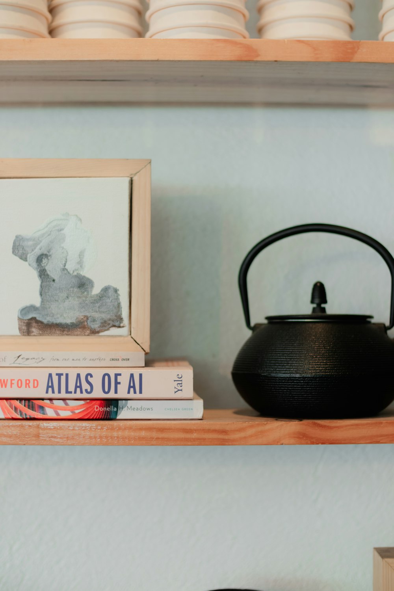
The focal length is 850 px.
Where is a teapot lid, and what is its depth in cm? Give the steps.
Position in the image: (320, 311)
Edge pixels: (266, 316), (372, 316)
Size in pixels = 372 - 266 = 106 px
True size ≈ 9.3 cm
Distance = focal length * true size / size in pixels = 850 * 9.3 / 106 = 74.6 cm
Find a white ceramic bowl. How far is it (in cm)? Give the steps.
Position in the image: (197, 34)
Edge pixels: (146, 34), (248, 36)
Size in pixels = sqrt((248 - 146)^2 + (36 - 34)^2) = 102 px
True size ≈ 8.9 cm
Distance = focal length * true size / size in pixels = 850 * 8.9 / 102 = 74.2 cm
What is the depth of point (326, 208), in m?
0.876
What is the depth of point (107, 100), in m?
0.863
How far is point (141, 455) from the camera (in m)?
0.863
